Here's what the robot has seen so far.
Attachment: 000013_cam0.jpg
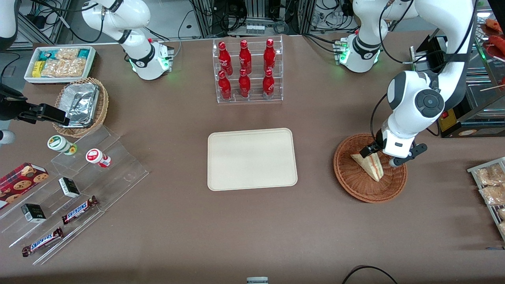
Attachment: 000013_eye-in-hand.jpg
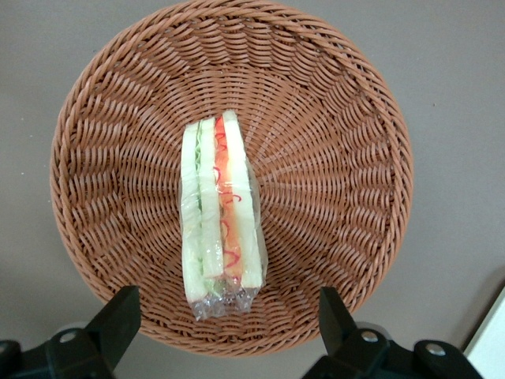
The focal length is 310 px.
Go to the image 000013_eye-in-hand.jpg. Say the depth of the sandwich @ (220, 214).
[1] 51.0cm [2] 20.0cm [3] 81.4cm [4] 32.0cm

2

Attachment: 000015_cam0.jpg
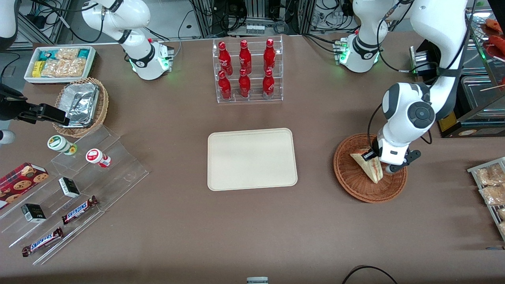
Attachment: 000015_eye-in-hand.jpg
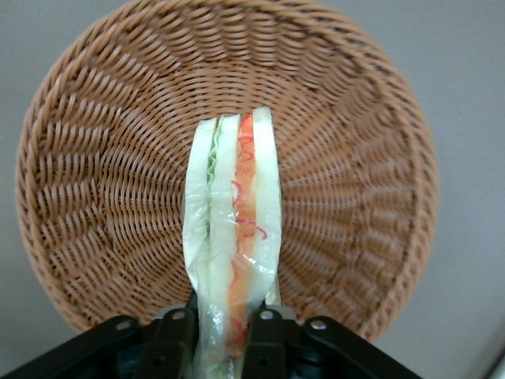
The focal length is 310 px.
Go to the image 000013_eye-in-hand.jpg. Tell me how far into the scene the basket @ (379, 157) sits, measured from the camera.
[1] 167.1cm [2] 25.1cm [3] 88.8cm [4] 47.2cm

2

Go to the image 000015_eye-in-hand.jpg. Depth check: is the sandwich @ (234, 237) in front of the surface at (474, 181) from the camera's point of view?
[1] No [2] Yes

2

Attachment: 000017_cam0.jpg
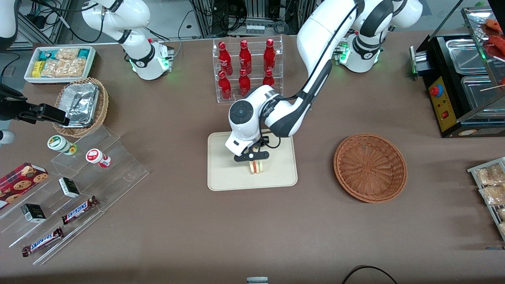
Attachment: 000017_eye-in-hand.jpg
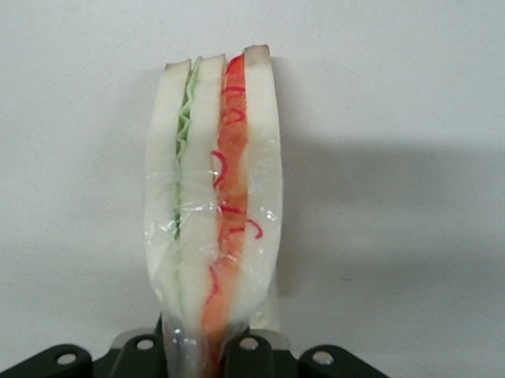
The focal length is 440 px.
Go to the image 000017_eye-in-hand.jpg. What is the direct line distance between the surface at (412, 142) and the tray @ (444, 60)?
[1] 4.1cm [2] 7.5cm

1

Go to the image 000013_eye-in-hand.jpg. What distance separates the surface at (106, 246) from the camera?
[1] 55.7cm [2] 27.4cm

2

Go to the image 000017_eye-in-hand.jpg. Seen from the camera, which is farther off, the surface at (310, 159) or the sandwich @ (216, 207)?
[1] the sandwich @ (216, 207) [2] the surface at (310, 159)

2

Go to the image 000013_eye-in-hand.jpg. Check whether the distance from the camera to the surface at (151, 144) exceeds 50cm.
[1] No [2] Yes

1

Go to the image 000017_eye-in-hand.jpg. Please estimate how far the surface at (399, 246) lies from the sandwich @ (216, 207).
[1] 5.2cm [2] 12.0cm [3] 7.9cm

2

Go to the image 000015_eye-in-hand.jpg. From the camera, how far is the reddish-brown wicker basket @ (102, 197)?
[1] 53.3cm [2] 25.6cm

2

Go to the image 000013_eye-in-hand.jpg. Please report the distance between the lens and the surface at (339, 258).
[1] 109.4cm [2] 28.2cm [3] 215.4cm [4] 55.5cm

2

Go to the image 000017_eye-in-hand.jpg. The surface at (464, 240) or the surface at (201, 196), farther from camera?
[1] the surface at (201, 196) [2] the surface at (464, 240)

2

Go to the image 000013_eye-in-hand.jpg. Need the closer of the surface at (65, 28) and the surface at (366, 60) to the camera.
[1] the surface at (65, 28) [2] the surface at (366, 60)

2

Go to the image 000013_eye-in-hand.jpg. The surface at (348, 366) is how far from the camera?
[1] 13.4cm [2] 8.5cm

2

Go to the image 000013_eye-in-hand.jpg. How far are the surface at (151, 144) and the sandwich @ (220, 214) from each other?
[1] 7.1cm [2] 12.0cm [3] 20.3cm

2

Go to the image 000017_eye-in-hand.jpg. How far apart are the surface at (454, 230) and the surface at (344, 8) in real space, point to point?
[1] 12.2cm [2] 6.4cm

1

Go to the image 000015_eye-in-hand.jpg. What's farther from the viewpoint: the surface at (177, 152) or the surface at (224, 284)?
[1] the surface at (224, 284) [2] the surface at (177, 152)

2

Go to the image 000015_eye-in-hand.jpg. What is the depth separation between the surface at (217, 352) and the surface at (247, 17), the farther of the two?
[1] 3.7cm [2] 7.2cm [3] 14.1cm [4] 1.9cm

2

